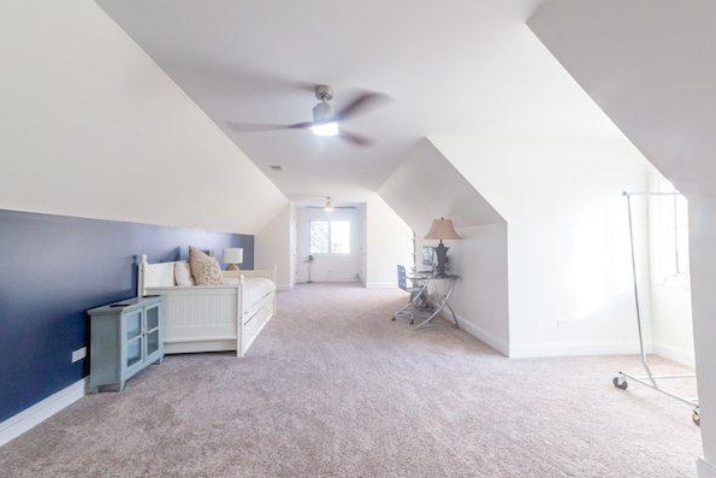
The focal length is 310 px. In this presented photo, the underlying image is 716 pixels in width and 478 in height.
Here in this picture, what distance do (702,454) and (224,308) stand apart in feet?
12.5

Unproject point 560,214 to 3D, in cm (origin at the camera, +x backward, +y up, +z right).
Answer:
(-322, 26, 218)

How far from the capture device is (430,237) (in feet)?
13.9

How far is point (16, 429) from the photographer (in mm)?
1940

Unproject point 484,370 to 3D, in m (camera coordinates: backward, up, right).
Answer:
(-2.86, -1.25, 1.21)

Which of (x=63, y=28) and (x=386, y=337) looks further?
(x=386, y=337)

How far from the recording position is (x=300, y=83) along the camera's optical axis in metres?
2.21

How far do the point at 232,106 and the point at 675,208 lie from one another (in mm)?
4331

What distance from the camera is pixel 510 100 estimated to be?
237cm

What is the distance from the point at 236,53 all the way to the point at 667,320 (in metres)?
4.57

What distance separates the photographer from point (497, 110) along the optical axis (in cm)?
254

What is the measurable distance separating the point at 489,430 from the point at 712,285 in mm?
1418

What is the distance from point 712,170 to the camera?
52.0 inches

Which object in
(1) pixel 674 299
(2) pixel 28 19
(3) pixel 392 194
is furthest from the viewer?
(3) pixel 392 194

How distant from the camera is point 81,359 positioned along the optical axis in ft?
8.04

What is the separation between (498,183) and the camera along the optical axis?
319 cm

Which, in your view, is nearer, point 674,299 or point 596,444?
point 596,444

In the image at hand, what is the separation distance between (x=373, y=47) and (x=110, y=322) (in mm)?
2794

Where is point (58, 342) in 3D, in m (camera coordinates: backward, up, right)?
(-2.27, -0.74, -2.13)

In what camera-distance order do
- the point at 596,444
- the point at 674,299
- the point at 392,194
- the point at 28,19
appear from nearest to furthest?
1. the point at 28,19
2. the point at 596,444
3. the point at 674,299
4. the point at 392,194

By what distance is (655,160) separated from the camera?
1498 mm

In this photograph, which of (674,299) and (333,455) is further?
(674,299)

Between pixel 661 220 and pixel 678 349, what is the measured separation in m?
1.32
